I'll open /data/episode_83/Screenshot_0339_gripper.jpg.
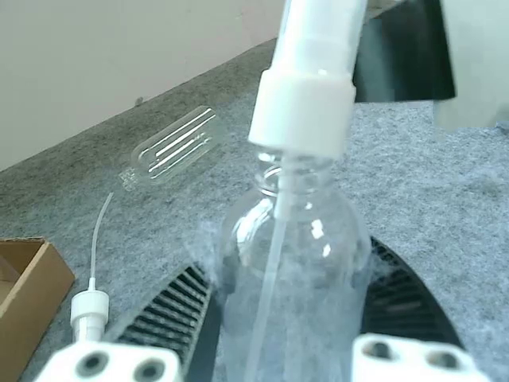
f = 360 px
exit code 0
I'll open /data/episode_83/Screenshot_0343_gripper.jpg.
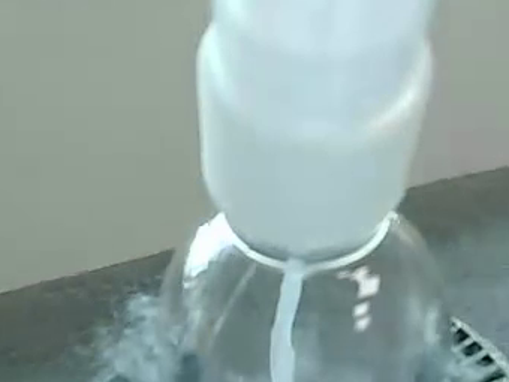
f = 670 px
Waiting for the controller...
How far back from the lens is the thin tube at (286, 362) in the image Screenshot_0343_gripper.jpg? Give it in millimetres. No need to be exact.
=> around 95 millimetres
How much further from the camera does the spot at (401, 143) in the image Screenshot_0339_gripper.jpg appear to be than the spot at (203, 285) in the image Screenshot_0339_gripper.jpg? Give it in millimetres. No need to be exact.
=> around 221 millimetres
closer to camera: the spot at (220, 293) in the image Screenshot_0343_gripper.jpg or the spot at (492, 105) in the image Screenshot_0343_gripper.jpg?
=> the spot at (220, 293) in the image Screenshot_0343_gripper.jpg
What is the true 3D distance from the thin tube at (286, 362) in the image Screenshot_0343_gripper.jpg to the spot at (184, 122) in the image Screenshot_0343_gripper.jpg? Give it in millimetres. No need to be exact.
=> around 399 millimetres
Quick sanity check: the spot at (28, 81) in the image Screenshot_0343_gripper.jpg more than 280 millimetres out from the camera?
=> yes
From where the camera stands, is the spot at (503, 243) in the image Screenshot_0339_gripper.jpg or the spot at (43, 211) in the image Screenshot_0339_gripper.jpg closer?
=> the spot at (503, 243) in the image Screenshot_0339_gripper.jpg
